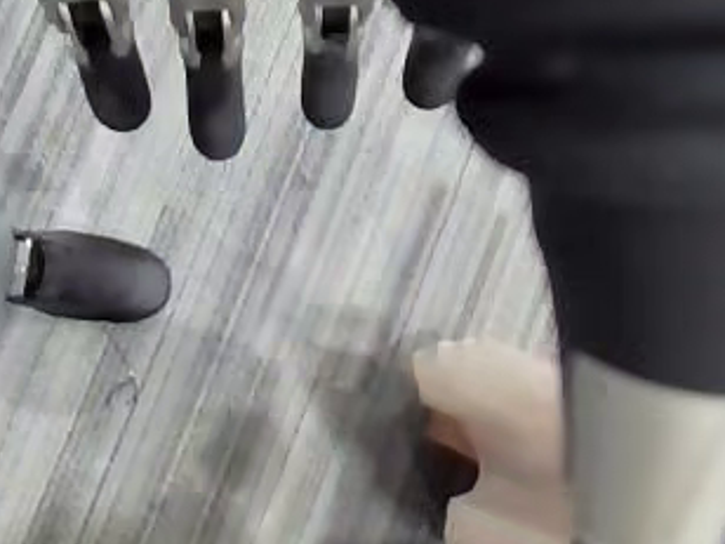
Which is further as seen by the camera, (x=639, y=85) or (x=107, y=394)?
(x=107, y=394)

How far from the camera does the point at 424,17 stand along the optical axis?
0.221 feet

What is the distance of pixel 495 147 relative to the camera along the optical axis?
0.080 metres

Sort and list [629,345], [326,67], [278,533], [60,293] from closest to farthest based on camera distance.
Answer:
[629,345] < [326,67] < [60,293] < [278,533]

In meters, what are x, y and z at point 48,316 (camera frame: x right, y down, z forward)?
(-0.249, 0.036, 0.541)

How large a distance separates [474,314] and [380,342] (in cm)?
9.7

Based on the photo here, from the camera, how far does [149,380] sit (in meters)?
0.571

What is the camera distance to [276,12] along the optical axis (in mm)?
614

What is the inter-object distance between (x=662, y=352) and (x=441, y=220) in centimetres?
58.5

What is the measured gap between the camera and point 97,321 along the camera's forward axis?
556mm

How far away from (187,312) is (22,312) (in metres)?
0.131

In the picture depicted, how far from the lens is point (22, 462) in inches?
21.07

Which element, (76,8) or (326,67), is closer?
(76,8)

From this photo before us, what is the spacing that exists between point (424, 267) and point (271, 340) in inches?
6.20

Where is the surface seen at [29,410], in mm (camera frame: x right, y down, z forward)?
(-262, 110, 537)

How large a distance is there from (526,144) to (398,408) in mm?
592

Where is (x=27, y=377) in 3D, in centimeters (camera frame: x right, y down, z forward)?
(-26.4, 8.4, 53.6)

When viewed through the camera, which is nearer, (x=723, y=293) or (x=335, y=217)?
(x=723, y=293)

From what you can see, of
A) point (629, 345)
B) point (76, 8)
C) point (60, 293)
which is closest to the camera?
point (629, 345)

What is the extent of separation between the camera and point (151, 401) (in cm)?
57.1

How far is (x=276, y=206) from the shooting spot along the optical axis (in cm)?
61.1

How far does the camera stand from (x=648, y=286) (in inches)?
3.39

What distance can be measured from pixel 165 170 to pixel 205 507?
282mm
